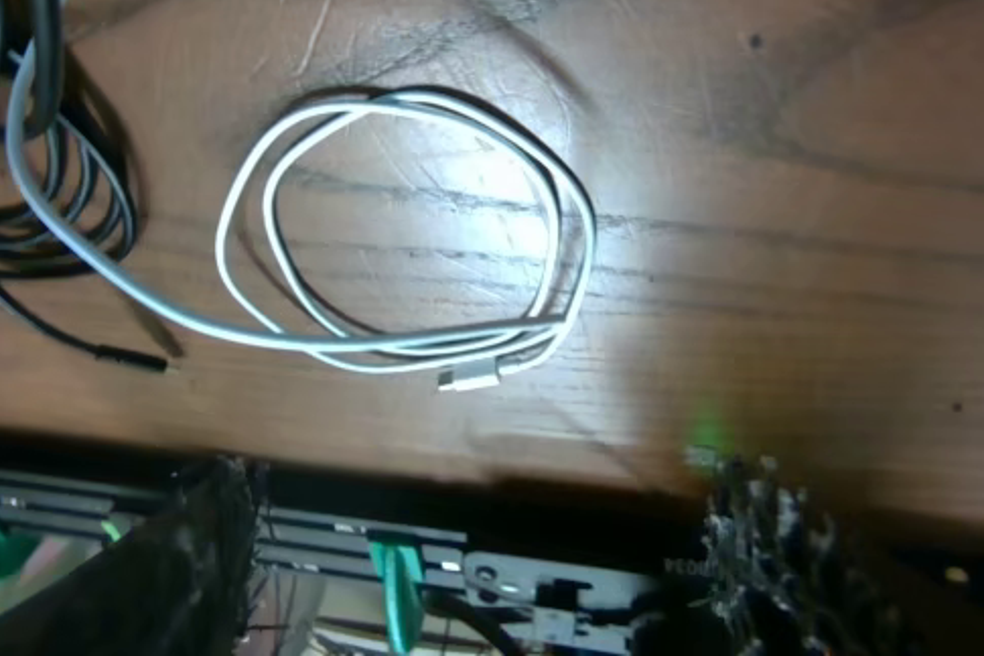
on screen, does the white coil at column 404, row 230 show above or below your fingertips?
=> above
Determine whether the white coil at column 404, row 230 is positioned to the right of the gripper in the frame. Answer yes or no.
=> no
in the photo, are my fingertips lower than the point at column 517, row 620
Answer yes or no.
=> no
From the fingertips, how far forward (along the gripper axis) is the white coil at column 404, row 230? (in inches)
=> roughly 4.8 inches
